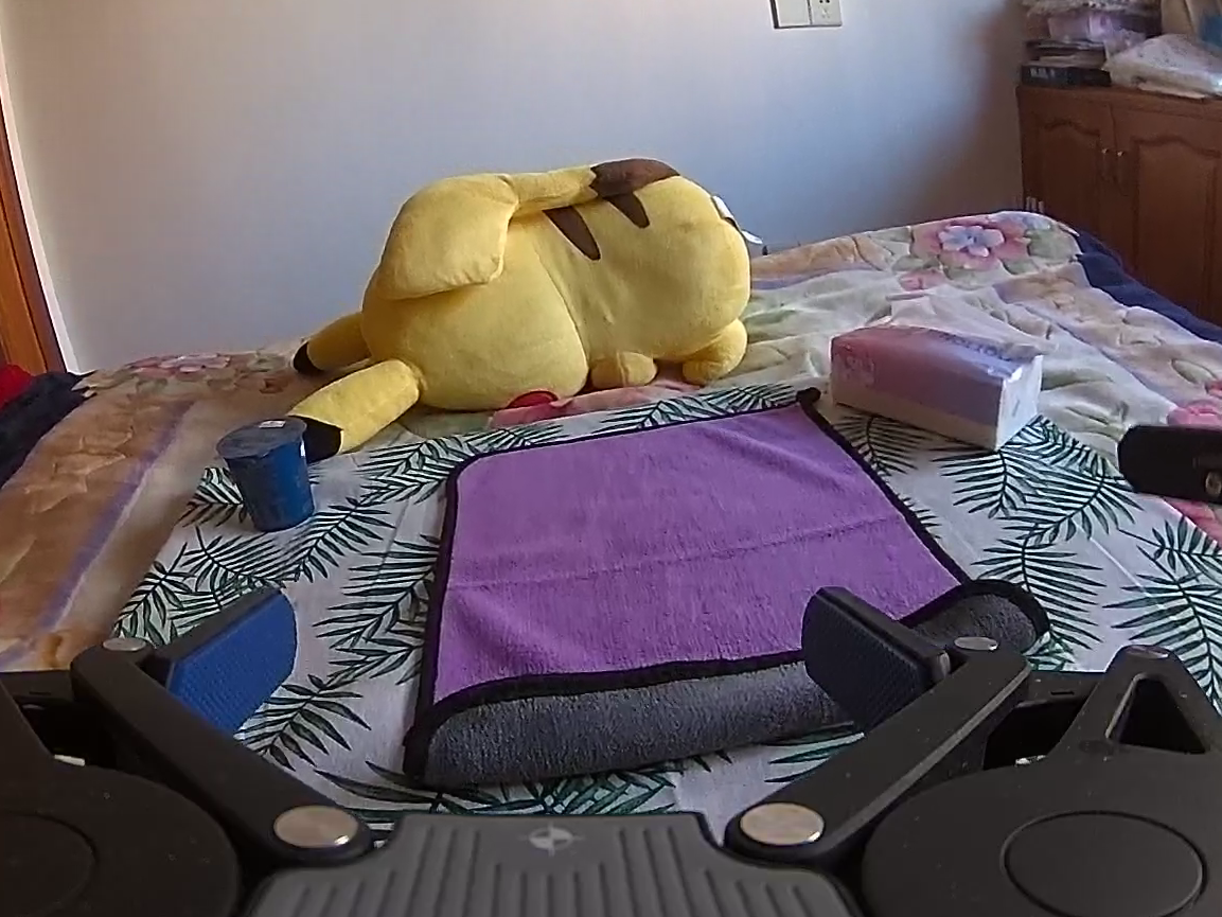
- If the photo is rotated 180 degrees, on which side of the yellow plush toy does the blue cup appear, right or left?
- Right
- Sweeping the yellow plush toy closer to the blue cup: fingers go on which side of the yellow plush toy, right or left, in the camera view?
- Right
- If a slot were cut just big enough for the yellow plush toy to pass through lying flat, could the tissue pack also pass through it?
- Yes
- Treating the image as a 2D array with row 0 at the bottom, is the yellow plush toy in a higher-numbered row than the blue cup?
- Yes
